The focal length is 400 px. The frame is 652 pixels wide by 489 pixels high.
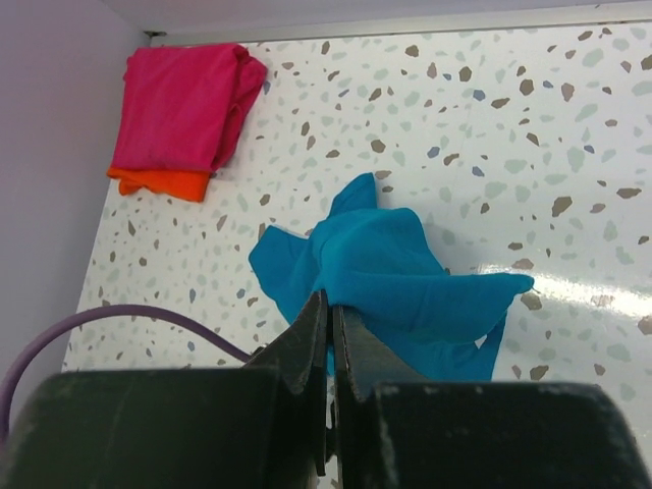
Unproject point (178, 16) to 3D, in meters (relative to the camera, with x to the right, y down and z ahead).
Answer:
(-0.259, -0.390, 0.661)

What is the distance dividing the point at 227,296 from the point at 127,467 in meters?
0.556

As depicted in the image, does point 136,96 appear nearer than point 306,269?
No

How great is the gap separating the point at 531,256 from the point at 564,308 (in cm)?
6.0

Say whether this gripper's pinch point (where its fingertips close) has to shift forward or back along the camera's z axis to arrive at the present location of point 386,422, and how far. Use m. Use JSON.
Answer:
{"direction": "back", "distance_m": 0.117}

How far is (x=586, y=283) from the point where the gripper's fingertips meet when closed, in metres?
0.344

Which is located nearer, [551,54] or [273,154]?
[551,54]

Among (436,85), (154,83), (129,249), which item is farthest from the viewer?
(129,249)

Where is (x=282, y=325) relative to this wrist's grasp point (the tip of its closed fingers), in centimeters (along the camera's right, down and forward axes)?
(-6.6, 7.9, 37.3)

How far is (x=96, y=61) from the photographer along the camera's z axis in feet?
2.248

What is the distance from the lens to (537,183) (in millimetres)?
419

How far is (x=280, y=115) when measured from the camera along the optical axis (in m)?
0.572

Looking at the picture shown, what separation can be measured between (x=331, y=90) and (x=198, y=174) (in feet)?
0.754

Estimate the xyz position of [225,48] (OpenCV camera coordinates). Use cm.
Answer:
(-15.5, -29.0, 57.0)

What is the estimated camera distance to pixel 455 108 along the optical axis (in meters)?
0.466

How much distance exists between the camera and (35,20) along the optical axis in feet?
1.962

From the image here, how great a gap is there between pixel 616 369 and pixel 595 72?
0.298 metres

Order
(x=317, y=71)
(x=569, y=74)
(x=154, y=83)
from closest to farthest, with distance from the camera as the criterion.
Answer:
(x=569, y=74) → (x=317, y=71) → (x=154, y=83)

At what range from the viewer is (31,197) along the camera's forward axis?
63.3 cm

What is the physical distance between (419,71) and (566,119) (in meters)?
0.179

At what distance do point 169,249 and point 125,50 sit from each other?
40.0cm

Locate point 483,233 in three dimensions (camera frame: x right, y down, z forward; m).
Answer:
(0.162, -0.018, 0.435)

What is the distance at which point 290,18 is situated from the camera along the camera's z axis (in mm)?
584

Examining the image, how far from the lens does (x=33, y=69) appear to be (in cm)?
60.6

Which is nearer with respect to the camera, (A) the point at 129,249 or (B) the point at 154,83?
(B) the point at 154,83

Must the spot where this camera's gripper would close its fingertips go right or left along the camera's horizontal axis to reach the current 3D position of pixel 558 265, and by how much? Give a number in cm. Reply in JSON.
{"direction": "right", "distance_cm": 22.7}

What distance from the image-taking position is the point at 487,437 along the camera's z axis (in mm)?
30
